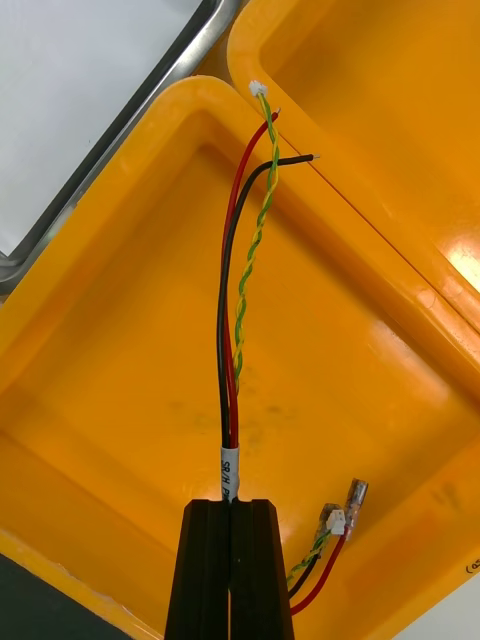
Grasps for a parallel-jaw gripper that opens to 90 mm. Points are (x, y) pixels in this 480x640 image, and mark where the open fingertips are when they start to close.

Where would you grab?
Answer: [[216, 103], [308, 138]]

